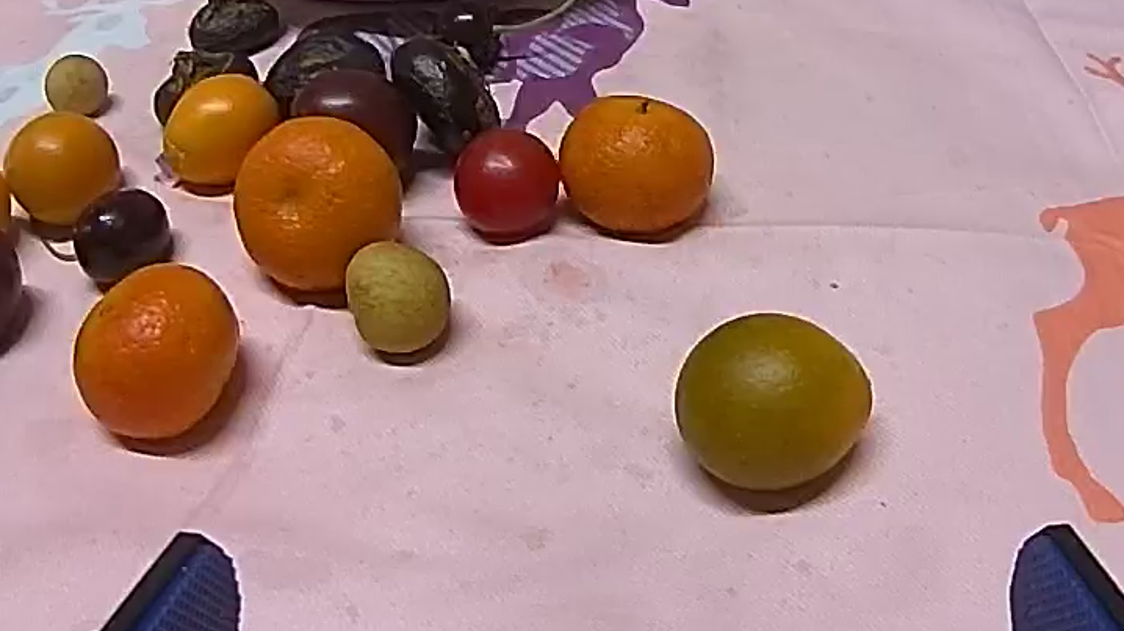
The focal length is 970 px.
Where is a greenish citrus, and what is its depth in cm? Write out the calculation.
Position in the image: (774, 401)
Edges: (691, 347), (844, 462)
Size in pixels = sqrt((844 - 691)**2 + (462 - 347)**2) = 191 px
Actual size ~ 4.0 cm
Distance = focal length * actual size / size in pixels = 970 * 4.0 / 191 = 20.3 cm
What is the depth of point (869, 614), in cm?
17.8
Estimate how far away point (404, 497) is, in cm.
20.0
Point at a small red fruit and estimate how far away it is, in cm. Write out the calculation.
Position in the image: (507, 185)
Edges: (492, 131), (526, 240)
Size in pixels = sqrt((526 - 492)**2 + (240 - 131)**2) = 114 px
Actual size ~ 3.2 cm
Distance = focal length * actual size / size in pixels = 970 * 3.2 / 114 = 27.2 cm
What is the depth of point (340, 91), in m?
0.272
